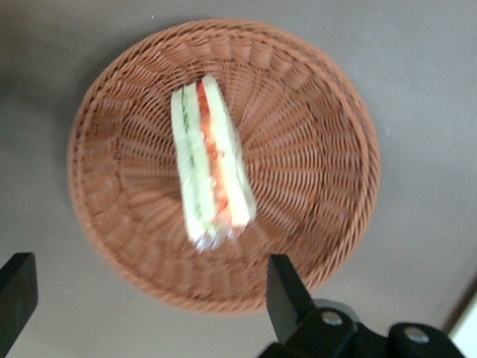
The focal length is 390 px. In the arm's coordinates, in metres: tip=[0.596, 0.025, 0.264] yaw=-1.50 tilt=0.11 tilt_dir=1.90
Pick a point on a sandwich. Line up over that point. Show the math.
Sandwich: at (209, 163)
Where the gripper would land: (190, 154)
Gap right in the image ≈ 0.017 m
Gap up in the image ≈ -0.005 m
Image right, in the arm's axes = (cos(yaw), sin(yaw)) = (cos(-1.50), sin(-1.50)) = (0.071, -0.997)
Image up, in the arm's axes = (-sin(yaw), cos(yaw)) = (0.997, 0.071)
Move = gap right × image right + gap up × image up = 0.017 × (0.071, -0.997) + (-0.005) × (0.997, 0.071) = (-0.004, -0.017) m
Target = tip + move = (0.596, 0.025) + (-0.004, -0.017) = (0.592, 0.008) m
Distance to move = √((-0.004)² + (-0.017)²) = 0.017 m
Lined up before moving (within 0.02 m)? 0.017 < 0.02, so yes
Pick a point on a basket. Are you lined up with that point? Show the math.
Basket: at (313, 139)
Where the gripper would land: (190, 154)
Gap right in the image ≈ 0.119 m
Gap up in the image ≈ 0.000 m
Image right, in the arm's axes = (cos(yaw), sin(yaw)) = (cos(-1.50), sin(-1.50)) = (0.071, -0.997)
Image up, in the arm's axes = (-sin(yaw), cos(yaw)) = (0.997, 0.071)
Move = gap right × image right + gap up × image up = 0.119 × (0.071, -0.997) + 0.000 × (0.997, 0.071) = (0.008, -0.119) m
Target = tip + move = (0.596, 0.025) + (0.008, -0.119) = (0.604, -0.094) m
Distance to move = √(0.008² + (-0.119)²) = 0.119 m
Lined up (within 0.02 m)? 0.119 ≥ 0.02, so no
